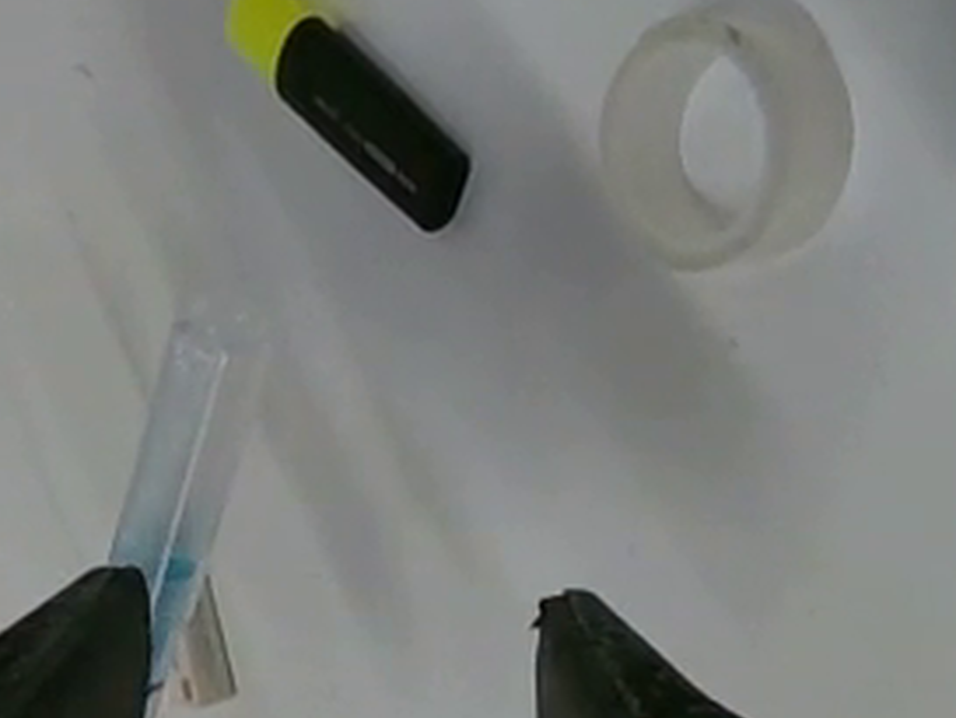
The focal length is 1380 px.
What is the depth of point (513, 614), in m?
0.381
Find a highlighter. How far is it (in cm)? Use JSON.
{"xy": [316, 71], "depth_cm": 38.3}
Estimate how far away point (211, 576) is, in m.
0.534
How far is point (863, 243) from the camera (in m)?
0.267
